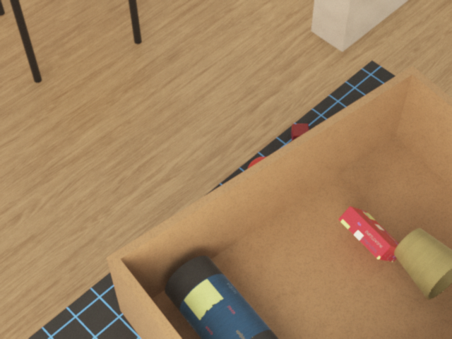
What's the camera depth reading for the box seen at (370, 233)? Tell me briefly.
The depth of the box seen at (370, 233) is 1.25 meters.
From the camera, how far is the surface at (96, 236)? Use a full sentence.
Looking through the camera, the surface at (96, 236) is about 2.37 meters away.
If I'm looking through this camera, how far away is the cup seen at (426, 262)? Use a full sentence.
The distance from the camera to the cup seen at (426, 262) is 1.21 meters.
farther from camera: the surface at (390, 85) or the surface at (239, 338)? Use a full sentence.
Looking at the surface at (390, 85) and the surface at (239, 338), the one further back is the surface at (390, 85).
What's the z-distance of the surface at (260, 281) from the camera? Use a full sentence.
From where the picture was taken, the surface at (260, 281) is about 1.28 meters away.
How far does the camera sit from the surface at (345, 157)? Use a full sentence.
The picture puts the surface at (345, 157) at a depth of 1.37 meters.
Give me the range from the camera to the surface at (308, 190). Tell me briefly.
The scene depth at the surface at (308, 190) is 1.36 meters.
